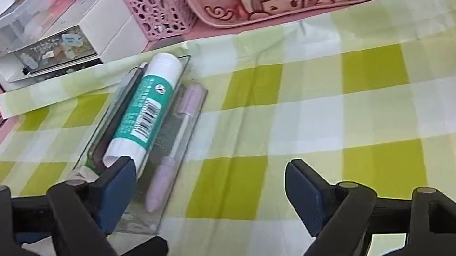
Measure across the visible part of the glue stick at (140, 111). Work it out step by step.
Physical span ~ 2.8 cm
Edge pixels: (128, 106), (162, 120)
Apparent span = sqrt((162 - 128)**2 + (120 - 106)**2) = 37 px
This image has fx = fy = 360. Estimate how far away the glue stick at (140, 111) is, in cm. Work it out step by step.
Depth = focal length * physical span / apparent span = 360 * 2.8 / 37 = 27.2 cm
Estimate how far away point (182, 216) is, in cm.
24.9
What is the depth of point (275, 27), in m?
0.36
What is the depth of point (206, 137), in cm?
30.6
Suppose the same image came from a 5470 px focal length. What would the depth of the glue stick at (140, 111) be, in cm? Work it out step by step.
Depth = focal length * physical span / apparent span = 5470 * 2.8 / 37 = 413.9 cm
